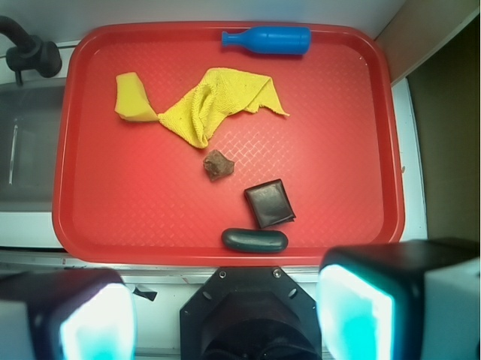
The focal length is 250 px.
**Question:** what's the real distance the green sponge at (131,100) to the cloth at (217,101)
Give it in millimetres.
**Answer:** 116mm.

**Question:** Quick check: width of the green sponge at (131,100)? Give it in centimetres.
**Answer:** 4.6cm.

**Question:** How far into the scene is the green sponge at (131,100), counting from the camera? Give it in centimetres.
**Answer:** 33.1cm.

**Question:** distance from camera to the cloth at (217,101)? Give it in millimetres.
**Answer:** 336mm.

